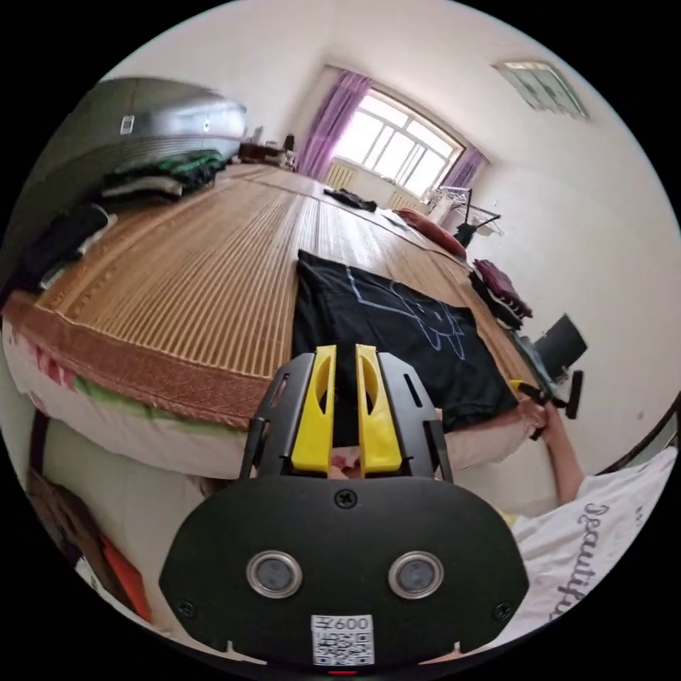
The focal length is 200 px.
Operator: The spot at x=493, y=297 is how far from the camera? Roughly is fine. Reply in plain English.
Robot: Depth: 109 cm.
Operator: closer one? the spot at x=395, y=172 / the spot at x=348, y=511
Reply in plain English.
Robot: It looks like the spot at x=348, y=511 is nearer.
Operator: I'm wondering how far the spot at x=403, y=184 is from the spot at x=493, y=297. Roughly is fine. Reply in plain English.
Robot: It comes to 488 cm.
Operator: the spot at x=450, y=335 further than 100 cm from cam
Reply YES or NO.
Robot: NO
